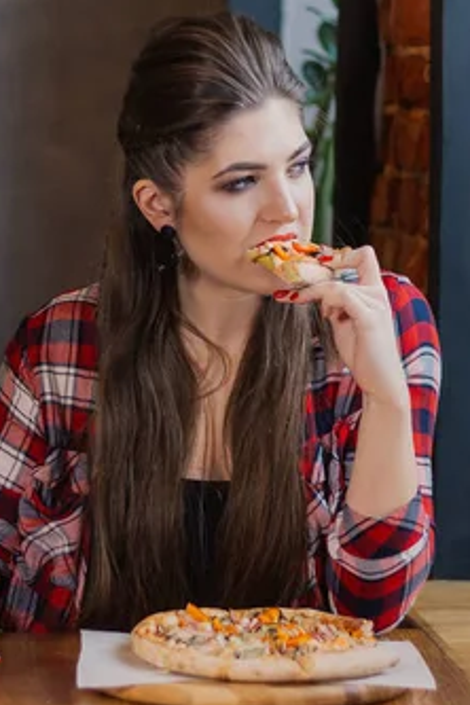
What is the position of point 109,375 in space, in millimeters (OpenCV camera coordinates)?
(-150, 28, 2389)

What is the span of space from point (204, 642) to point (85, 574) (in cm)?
41

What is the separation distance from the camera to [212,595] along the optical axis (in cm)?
233

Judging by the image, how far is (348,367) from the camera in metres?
2.18

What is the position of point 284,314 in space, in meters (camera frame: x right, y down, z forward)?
(0.06, -0.05, 2.40)

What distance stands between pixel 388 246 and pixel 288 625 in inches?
54.7

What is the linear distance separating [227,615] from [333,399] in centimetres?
38

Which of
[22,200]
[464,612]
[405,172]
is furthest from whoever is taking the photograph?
[22,200]

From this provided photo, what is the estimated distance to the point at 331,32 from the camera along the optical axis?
532cm

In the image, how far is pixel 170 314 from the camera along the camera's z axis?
96.0 inches

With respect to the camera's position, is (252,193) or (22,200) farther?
(22,200)

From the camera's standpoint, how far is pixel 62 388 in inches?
94.9

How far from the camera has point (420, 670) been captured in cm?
202

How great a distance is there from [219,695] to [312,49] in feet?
12.8

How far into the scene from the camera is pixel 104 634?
2153mm

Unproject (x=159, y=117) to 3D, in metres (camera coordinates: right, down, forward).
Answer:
(-0.09, -0.28, 2.35)

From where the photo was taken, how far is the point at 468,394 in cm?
272

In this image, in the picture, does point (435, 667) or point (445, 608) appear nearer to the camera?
point (435, 667)

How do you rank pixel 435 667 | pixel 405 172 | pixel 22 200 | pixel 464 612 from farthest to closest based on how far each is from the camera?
1. pixel 22 200
2. pixel 405 172
3. pixel 464 612
4. pixel 435 667

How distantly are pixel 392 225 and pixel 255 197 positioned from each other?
103 centimetres

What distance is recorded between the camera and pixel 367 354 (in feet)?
7.08

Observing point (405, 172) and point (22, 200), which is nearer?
point (405, 172)

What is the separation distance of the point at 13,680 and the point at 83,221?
11.1 ft
